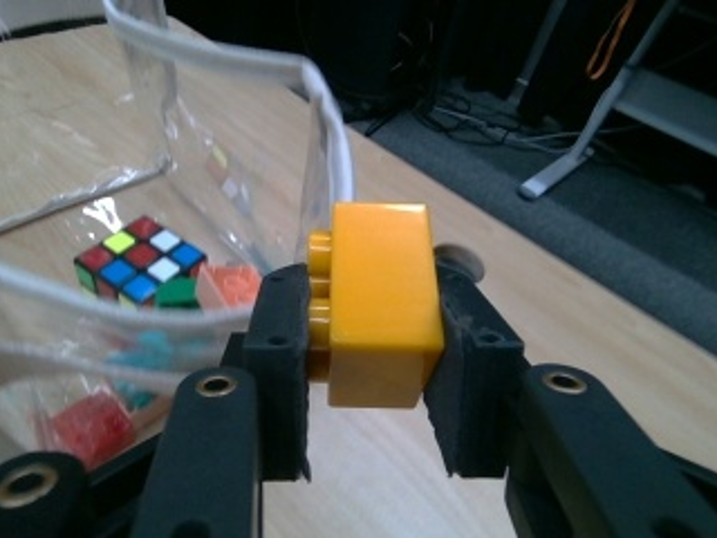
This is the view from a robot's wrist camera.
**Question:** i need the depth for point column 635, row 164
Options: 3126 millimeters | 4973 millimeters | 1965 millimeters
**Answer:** 1965 millimeters

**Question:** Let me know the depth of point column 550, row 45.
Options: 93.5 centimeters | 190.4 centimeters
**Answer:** 190.4 centimeters

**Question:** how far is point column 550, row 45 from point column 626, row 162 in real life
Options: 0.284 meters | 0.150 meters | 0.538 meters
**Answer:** 0.538 meters

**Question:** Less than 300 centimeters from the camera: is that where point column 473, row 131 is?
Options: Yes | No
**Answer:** Yes

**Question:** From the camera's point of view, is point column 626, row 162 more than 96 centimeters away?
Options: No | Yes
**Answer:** Yes

